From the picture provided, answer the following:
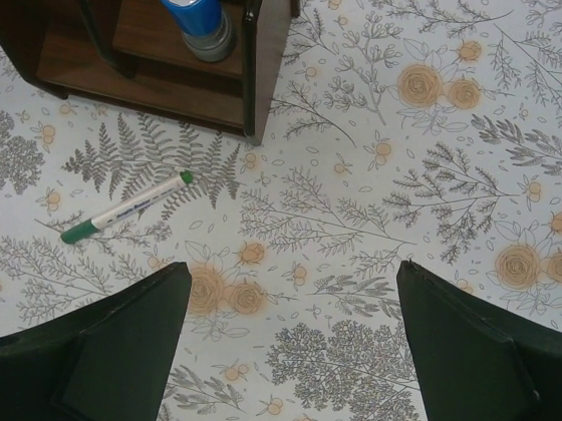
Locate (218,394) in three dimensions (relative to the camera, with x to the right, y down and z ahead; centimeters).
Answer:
(-5.5, 16.0, 34.0)

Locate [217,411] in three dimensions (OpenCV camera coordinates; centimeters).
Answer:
(-5.5, 17.5, 33.9)

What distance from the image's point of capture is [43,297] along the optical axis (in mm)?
350

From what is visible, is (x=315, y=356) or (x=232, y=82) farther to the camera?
(x=315, y=356)

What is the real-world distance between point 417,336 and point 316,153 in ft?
0.799

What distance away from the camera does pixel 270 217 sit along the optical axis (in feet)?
1.136

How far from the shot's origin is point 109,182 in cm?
35.3

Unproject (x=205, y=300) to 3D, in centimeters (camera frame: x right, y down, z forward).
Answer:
(-6.6, 7.8, 34.5)

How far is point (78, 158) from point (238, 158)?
0.142m

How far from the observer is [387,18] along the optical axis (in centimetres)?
35.2

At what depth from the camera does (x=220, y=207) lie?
34.8 centimetres

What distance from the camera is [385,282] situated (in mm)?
339

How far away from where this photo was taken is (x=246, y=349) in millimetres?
341

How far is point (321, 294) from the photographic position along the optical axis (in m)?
0.341

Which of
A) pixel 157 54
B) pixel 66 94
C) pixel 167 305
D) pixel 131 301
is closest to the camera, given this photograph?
pixel 131 301

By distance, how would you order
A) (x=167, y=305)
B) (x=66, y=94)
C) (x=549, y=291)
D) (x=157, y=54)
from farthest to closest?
(x=66, y=94) > (x=549, y=291) > (x=157, y=54) > (x=167, y=305)

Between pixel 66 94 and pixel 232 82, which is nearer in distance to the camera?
pixel 232 82

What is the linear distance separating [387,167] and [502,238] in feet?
0.388

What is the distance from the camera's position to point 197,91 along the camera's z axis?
0.307m

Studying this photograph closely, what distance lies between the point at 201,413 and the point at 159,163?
0.727ft

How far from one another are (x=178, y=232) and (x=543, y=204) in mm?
323

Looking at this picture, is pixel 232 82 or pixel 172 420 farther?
pixel 172 420

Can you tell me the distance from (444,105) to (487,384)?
0.315 meters
